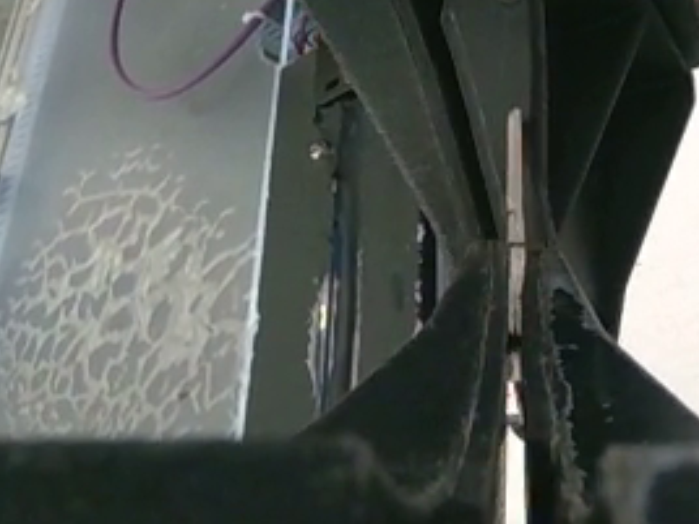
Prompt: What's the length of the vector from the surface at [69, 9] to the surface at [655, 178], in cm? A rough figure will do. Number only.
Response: 87

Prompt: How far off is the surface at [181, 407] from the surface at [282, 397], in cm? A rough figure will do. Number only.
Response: 9

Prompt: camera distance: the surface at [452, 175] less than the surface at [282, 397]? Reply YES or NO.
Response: YES

